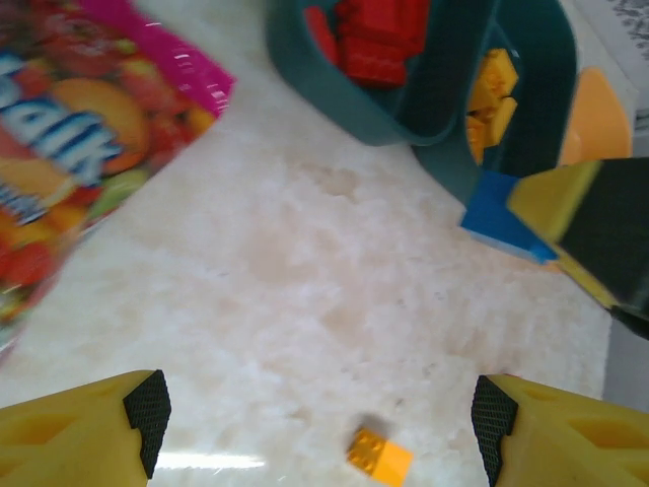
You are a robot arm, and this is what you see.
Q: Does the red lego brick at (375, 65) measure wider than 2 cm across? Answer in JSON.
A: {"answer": true}
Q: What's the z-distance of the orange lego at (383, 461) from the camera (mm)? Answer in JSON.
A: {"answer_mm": 320}
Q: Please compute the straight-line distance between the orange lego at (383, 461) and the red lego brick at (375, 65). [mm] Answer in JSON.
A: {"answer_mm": 324}
